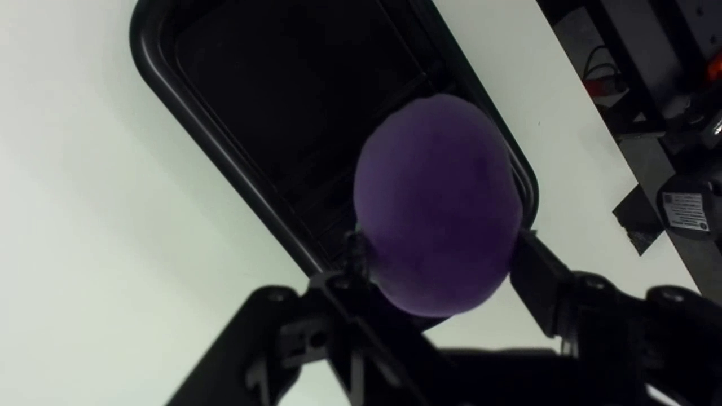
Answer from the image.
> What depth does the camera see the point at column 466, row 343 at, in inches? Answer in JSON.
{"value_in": 11.8}
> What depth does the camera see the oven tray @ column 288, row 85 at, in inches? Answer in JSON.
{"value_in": 9.5}
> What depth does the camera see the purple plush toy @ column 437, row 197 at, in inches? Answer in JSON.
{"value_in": 5.9}
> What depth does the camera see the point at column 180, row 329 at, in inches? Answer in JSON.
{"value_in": 9.6}
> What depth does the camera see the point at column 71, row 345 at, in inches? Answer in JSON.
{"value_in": 9.0}
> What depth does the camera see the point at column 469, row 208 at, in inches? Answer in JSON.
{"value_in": 5.9}
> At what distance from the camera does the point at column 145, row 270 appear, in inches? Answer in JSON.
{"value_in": 9.3}
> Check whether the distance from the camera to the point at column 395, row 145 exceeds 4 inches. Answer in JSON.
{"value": true}
